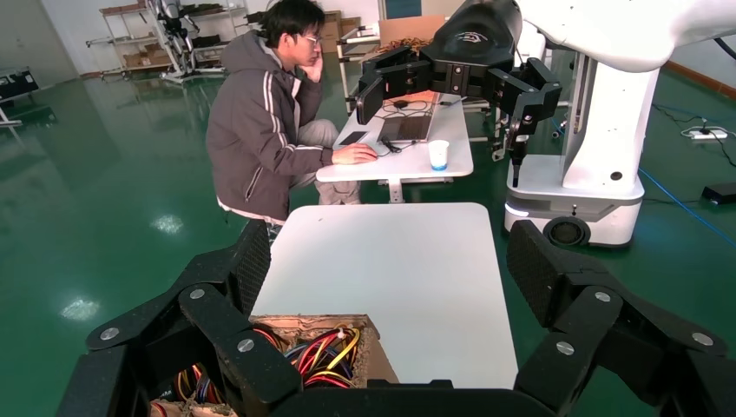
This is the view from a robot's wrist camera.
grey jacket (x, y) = (270,122)
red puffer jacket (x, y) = No red puffer jacket visible
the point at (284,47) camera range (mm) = 1243
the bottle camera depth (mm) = Not in frame
